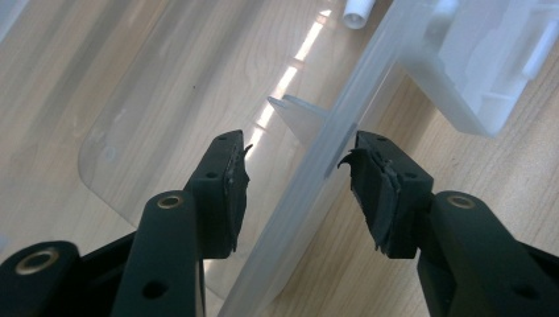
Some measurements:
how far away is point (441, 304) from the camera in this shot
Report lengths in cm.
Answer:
6.5 centimeters.
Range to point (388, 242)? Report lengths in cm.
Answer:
8.0 centimeters.
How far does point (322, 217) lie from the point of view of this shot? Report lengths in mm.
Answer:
153 millimeters.
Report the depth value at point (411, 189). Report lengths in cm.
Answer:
7.4 centimeters.
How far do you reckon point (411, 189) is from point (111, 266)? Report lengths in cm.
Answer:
7.6 centimeters.
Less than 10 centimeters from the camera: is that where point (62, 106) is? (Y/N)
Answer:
N.
